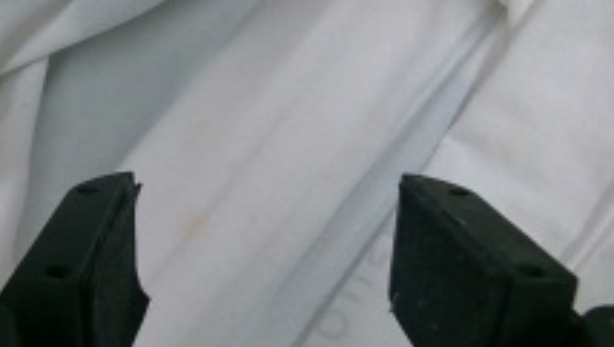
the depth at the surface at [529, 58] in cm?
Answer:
19.8cm.
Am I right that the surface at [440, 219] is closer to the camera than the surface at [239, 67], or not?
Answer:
Yep.
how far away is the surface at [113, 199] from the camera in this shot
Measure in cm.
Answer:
10.0cm.
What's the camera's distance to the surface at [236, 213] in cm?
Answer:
20.4cm.
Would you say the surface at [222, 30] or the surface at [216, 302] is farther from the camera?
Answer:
The surface at [222, 30].
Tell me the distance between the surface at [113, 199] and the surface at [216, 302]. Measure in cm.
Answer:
10.2cm.
